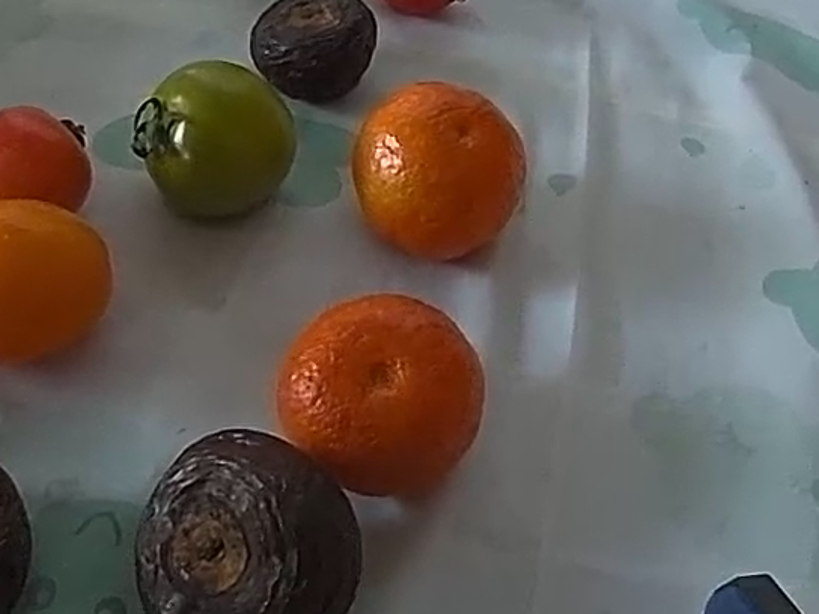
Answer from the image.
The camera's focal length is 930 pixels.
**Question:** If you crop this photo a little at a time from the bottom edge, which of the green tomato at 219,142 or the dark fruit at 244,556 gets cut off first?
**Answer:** the dark fruit

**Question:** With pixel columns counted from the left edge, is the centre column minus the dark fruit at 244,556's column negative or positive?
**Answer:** positive

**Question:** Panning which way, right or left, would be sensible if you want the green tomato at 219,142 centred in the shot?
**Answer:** left

